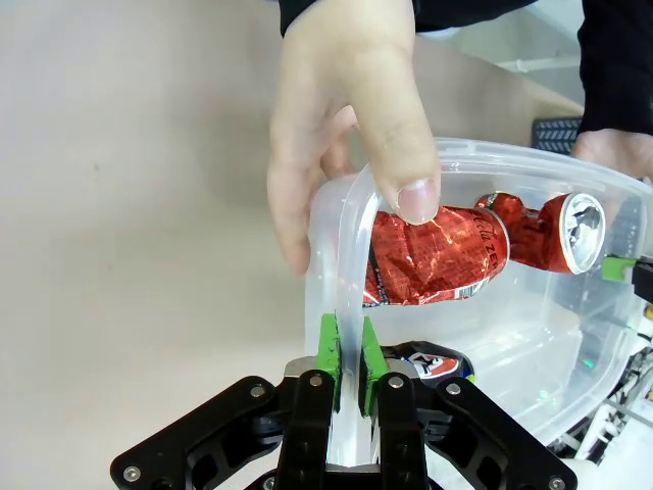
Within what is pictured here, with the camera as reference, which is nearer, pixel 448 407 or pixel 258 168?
pixel 448 407

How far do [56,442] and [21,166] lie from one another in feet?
1.036

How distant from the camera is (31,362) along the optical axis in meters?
0.289

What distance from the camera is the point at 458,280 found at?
0.198 meters

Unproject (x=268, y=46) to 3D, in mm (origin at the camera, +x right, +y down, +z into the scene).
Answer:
(-56, -197, 318)

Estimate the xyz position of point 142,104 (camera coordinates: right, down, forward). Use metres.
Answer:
(-0.166, -0.131, 0.288)

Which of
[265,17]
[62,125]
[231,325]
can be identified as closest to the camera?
[62,125]

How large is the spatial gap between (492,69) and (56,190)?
0.534m

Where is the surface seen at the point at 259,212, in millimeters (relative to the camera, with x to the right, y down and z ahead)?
(-65, -37, 357)

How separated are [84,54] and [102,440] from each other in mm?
413

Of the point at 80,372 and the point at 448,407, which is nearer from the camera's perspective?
the point at 448,407

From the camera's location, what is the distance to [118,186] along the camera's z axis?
0.297 metres

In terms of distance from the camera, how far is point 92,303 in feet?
1.012

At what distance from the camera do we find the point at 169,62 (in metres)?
0.287

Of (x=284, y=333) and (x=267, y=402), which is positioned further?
(x=284, y=333)

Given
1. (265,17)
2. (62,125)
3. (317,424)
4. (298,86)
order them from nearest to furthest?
(317,424)
(298,86)
(62,125)
(265,17)

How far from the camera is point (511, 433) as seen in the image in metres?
0.083

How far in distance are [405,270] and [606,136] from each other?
26.8 centimetres

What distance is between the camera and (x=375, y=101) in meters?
0.127

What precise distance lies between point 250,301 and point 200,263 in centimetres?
6.6

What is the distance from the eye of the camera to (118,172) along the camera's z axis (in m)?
0.294

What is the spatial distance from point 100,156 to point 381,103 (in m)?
0.275

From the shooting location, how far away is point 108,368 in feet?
1.074
